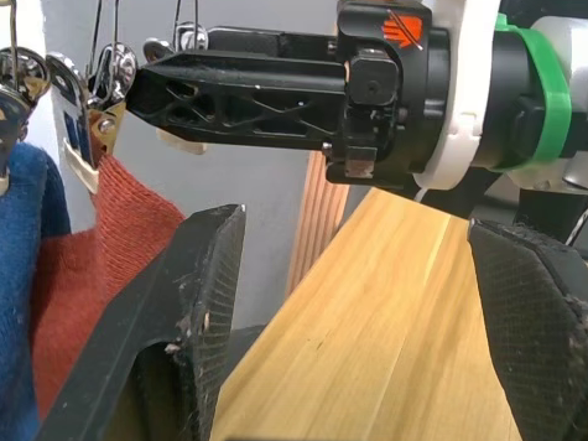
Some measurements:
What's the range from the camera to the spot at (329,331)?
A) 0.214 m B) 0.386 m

B) 0.386 m

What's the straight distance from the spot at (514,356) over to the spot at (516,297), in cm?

1.0 cm

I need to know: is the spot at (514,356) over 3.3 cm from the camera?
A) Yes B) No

A) Yes

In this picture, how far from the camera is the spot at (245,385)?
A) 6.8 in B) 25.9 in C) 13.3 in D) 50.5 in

C) 13.3 in

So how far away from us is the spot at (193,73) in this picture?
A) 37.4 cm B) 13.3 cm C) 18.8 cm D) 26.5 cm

B) 13.3 cm

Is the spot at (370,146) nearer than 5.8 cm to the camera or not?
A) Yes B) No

B) No

